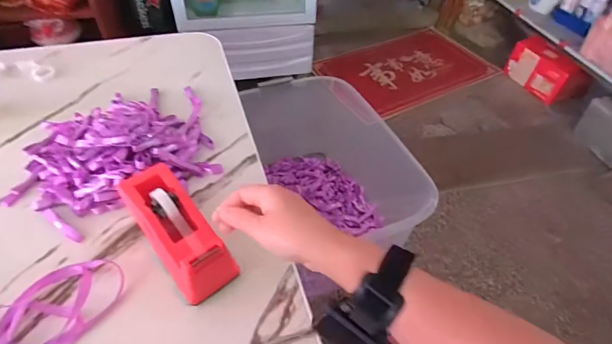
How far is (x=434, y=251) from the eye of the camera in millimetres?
1312

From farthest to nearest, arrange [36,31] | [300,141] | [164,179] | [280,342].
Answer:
1. [36,31]
2. [300,141]
3. [164,179]
4. [280,342]

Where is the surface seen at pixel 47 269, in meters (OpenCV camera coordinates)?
(-0.289, 0.109, 0.403)

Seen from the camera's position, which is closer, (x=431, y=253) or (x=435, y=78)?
(x=431, y=253)

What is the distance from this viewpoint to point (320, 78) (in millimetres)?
920

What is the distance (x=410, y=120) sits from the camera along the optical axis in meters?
1.79

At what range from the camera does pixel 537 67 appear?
212.7cm

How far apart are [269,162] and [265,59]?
84.1 centimetres

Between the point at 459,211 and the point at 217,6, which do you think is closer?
the point at 459,211

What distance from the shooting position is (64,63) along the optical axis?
2.246ft

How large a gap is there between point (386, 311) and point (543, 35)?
2421 millimetres

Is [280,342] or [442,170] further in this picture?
[442,170]

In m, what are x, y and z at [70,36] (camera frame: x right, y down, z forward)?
(-1.009, -0.581, 1.547)

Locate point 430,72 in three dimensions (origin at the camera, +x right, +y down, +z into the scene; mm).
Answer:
(746, -593, 2155)

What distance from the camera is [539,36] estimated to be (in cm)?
212.5

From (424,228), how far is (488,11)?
1.91m

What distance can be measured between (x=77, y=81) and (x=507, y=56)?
2.48m

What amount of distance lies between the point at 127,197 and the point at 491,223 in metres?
1.15

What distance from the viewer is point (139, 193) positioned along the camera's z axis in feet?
1.31

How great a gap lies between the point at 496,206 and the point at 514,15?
67.36 inches

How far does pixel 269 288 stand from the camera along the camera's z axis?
39.7 cm

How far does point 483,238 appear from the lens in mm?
1218

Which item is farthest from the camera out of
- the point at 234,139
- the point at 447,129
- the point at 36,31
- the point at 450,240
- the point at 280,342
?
the point at 447,129
